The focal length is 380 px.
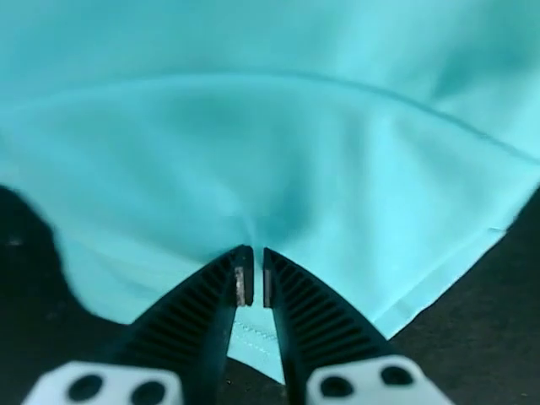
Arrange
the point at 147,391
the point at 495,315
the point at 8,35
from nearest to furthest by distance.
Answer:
1. the point at 147,391
2. the point at 8,35
3. the point at 495,315

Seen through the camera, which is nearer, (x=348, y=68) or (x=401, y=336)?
(x=348, y=68)

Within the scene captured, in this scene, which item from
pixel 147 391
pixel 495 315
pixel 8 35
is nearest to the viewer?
pixel 147 391

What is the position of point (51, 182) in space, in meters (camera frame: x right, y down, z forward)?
(-0.073, -0.006, 0.121)

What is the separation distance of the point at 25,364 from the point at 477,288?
185 millimetres

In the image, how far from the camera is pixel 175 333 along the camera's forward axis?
90 millimetres

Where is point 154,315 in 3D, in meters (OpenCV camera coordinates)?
(-0.032, 0.028, 0.095)

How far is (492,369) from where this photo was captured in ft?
0.509

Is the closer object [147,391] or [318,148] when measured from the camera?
[147,391]

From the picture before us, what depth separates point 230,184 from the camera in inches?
4.84

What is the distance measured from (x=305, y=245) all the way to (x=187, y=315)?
0.163ft

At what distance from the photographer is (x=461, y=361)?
0.505ft

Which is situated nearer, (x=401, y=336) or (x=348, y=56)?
(x=348, y=56)

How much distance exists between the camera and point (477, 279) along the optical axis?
5.34 inches

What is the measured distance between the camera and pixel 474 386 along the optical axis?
0.160 meters

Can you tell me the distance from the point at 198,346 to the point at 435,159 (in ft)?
0.279

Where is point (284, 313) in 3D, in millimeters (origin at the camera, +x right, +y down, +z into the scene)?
(0, 29, 100)

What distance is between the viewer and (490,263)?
133mm

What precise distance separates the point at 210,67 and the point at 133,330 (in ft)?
0.235

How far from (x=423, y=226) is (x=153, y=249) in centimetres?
9.2

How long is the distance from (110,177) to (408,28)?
98mm

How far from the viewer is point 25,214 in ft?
0.418

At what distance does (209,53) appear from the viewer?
4.15 inches
